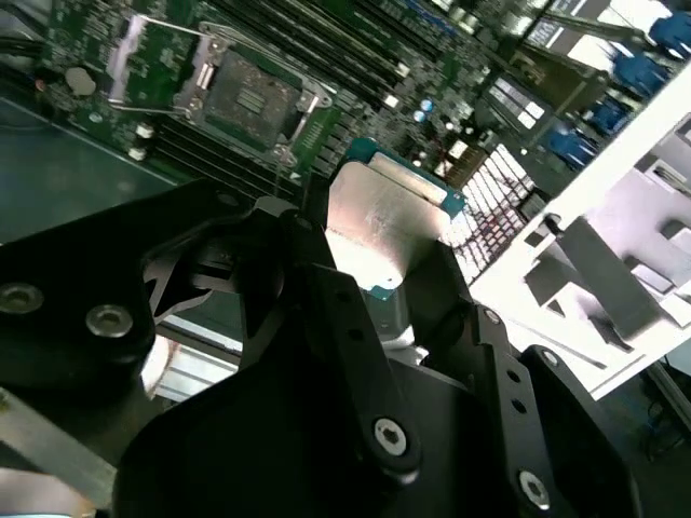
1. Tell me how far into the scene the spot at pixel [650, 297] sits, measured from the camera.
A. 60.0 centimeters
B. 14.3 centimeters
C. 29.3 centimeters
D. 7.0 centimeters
C
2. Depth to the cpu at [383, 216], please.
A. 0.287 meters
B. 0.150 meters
B
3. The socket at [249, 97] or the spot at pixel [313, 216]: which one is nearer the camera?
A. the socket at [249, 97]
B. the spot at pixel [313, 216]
B
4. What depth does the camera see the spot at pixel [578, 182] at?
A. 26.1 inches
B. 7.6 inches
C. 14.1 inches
B
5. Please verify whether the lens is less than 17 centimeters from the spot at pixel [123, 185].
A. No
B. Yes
A
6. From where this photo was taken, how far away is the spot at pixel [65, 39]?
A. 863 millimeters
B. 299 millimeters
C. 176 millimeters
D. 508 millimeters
B
